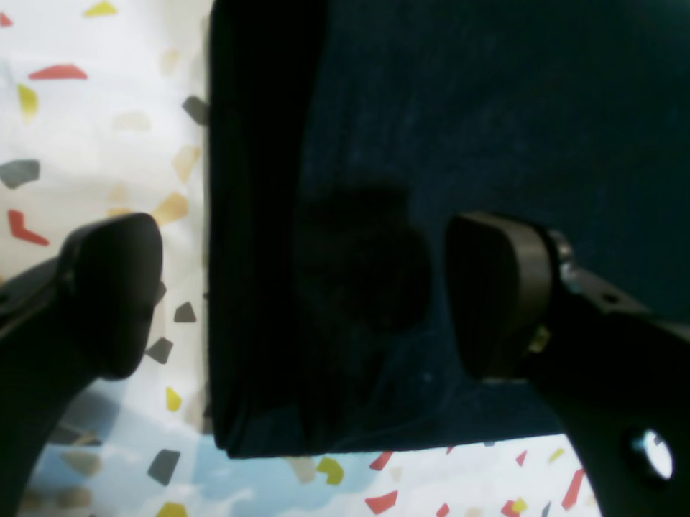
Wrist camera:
Query: What's the depth of pixel (348, 428) in this frame? (in millimetres) Reply in plain English.
Result: The camera is separated from pixel (348, 428) by 125 millimetres.
Query: How much distance separates the camera from pixel (39, 54)? (in millimetres) Reply in plain English.
Result: The distance between the camera and pixel (39, 54) comes out to 91 millimetres.
Query: Would pixel (344, 291) be more than 300 millimetres from the camera in this shot?
Result: no
Query: What is the depth value of pixel (530, 282)? (in millimetres) Reply in plain English.
Result: Measured from the camera, pixel (530, 282) is 75 millimetres away.
Query: Tell me the distance between the camera and pixel (72, 481). (in millimetres) Reply in plain English.
Result: Pixel (72, 481) appears at a camera distance of 109 millimetres.
Query: How far is pixel (222, 41) from where the picture was taken? (in millimetres) Reply in plain English.
Result: From the lens, pixel (222, 41) is about 107 millimetres away.
